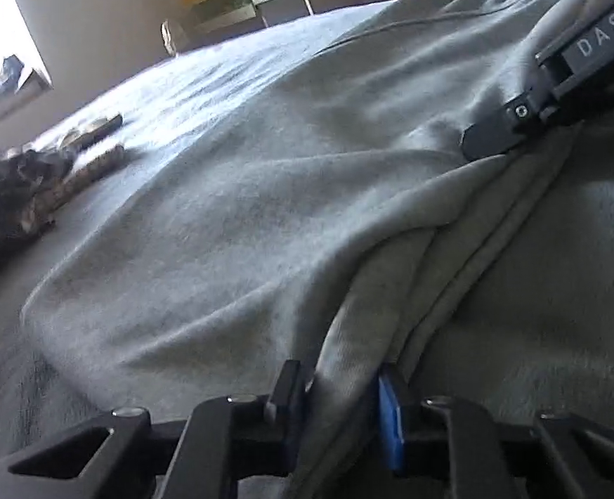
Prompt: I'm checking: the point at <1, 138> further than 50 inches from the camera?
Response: yes

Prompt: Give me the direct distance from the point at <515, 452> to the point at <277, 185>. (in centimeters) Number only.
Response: 15.6

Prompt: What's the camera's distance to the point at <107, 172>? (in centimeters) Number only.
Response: 52.7

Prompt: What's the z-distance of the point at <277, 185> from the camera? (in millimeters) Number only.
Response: 218

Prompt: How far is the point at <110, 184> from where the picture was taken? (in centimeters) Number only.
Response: 47.0

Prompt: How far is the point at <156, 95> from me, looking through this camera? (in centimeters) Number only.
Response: 89.5

